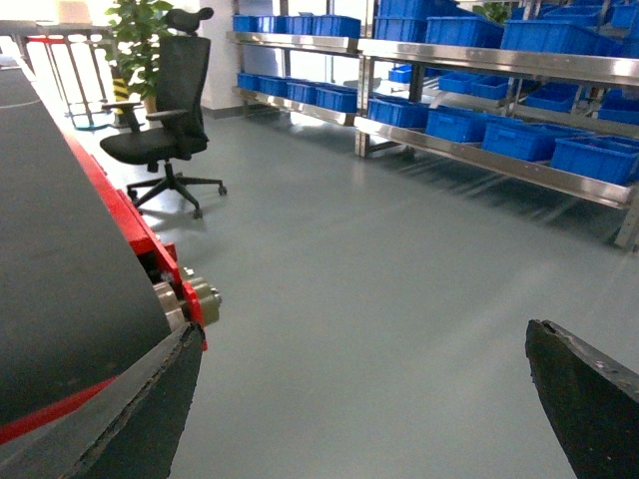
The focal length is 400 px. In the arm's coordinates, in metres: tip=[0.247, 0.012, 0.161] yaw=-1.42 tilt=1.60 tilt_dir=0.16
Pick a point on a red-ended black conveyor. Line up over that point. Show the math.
Red-ended black conveyor: pixel (83, 314)
Where the gripper would land: below the image
Gap right in the image: about -0.282 m
Gap up in the image: about 0.272 m
Image right, in the arm's axes = (cos(yaw), sin(yaw)) = (cos(-1.42), sin(-1.42)) = (0.150, -0.989)
Image up, in the arm's axes = (-sin(yaw), cos(yaw)) = (0.989, 0.150)
Move = gap right * image right + gap up * image up = -0.282 * (0.150, -0.989) + 0.272 * (0.989, 0.150) = (0.227, 0.320) m
Target = tip + move = (0.247, 0.012) + (0.227, 0.320) = (0.474, 0.332) m
Length of the move = sqrt(0.227^2 + 0.320^2) = 0.392 m
Lined up to begin with (within 0.02 m)? 0.392 >= 0.02, so no
